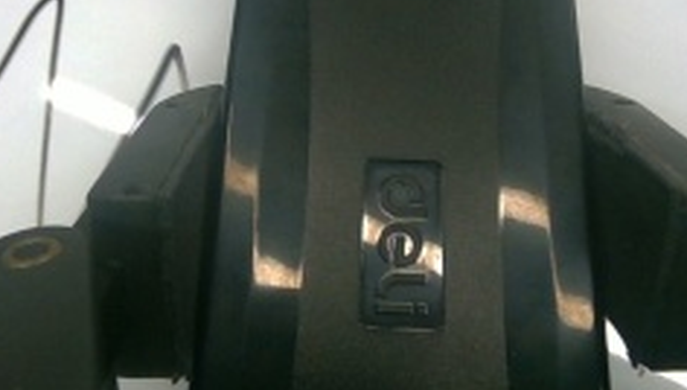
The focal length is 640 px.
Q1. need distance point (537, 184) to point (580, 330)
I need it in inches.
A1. Approximately 0.7 in

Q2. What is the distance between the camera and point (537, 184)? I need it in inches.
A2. Approximately 3.1 in

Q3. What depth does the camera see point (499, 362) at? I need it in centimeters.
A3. Approximately 7.3 cm

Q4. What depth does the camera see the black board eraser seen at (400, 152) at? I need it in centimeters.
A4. Approximately 8.0 cm

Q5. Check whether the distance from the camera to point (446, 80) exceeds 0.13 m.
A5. No

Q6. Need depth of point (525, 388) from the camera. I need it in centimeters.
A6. Approximately 7.2 cm

